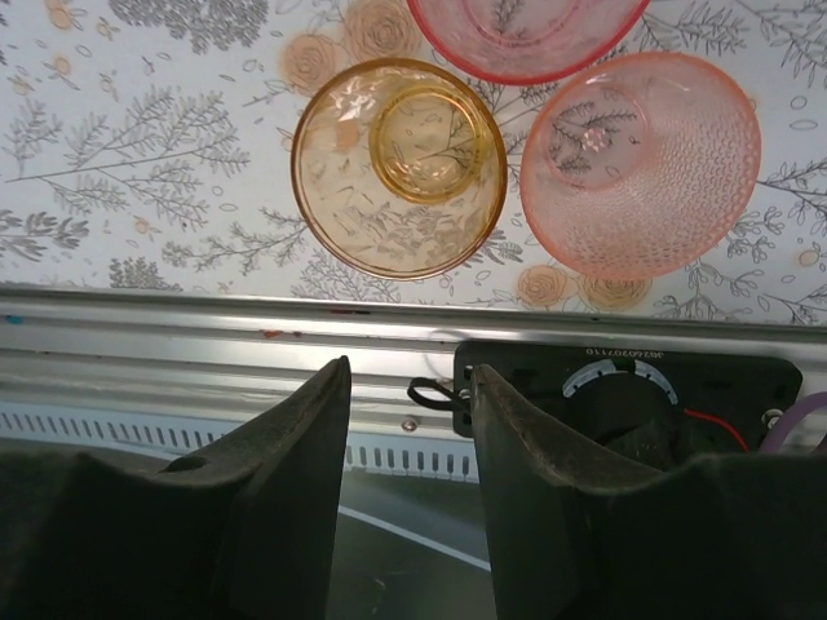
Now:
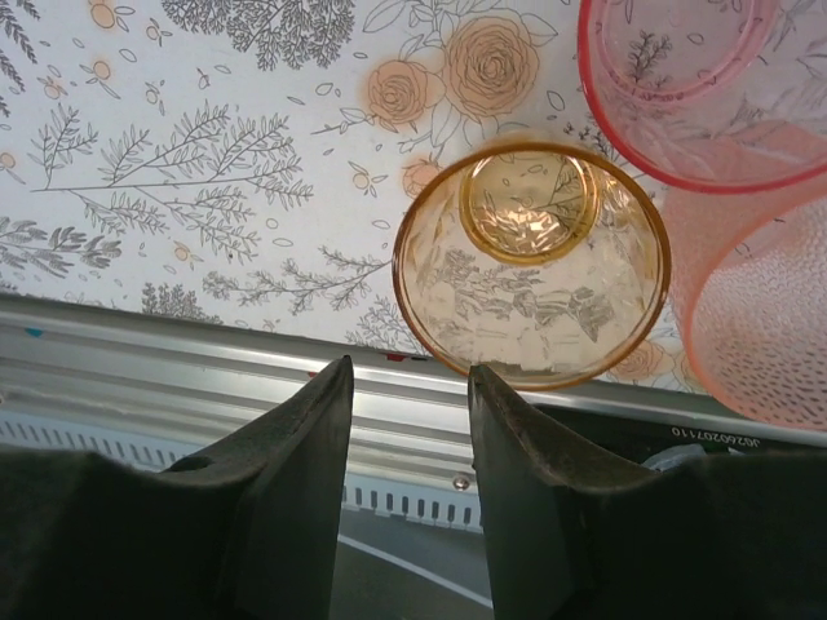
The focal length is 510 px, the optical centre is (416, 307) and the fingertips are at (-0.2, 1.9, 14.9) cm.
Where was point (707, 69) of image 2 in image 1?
[555, 18]
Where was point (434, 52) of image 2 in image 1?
[336, 25]
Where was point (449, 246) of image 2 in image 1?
[369, 195]
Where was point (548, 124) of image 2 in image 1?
[435, 77]
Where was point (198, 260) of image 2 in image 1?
[156, 232]
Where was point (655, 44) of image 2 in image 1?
[511, 2]
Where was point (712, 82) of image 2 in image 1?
[560, 27]
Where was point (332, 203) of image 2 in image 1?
[267, 167]
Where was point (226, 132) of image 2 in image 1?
[172, 111]
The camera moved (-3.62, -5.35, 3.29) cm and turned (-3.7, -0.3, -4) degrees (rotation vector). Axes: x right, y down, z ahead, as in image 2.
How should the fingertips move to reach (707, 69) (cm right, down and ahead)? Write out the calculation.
Match in image 1: (555, 18)
Lens distortion: small
With the camera's turn undone = (555, 18) rotated by (3.7, 0.3, 4) degrees = (585, -17)
Disparity in x = 585 - 707 = -122 px
Pixels from centre = 585 - 416 = 169 px
Depth = (focal length * move right - pixels from centre * move ahead) / disparity = (510 * (-3.62) - 169 * 3.29) / (-122) = (-1846.2 - 556.01) / (-122) = -2402.21 / (-122) = 19.7 cm
Right of the camera ~ 11.4 cm
Down from the camera ~ -9.4 cm
Offset = (right, down, depth) - fingertips = (11.4, -9.4, 19.7) - (-0.2, 1.9, 14.9) = (11.6, -11.3, 4.8) cm
Is that point where the fingertips would close? no
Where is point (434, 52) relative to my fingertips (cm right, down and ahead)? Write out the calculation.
Match in image 1: (336, 25)
Lens distortion: small
With the camera's turn undone = (336, 25) rotated by (3.7, 0.3, 4) degrees = (357, -25)
Disparity in x = 357 - 434 = -77 px
Pixels from centre = 357 - 416 = -59 px
Depth = (focal length * move right - pixels from centre * move ahead) / disparity = (510 * (-3.62) - (-59) * 3.29) / (-77) = (-1846.2 - (-194.11)) / (-77) = -1652.09 / (-77) = 21.5 cm
Right of the camera = (x - centre x) * depth / focal length = (434 - 416) * 21.5 / 510 = 0.8 cm
Down from the camera = (y - centre y) * depth / focal length = (52 - 307) * 21.5 / 510 = -10.8 cm
Offset = (right, down, depth) - fingertips = (0.8, -10.8, 21.5) - (-0.2, 1.9, 14.9) = (1.0, -12.7, 6.6) cm
Is that point where the fingertips would close? no
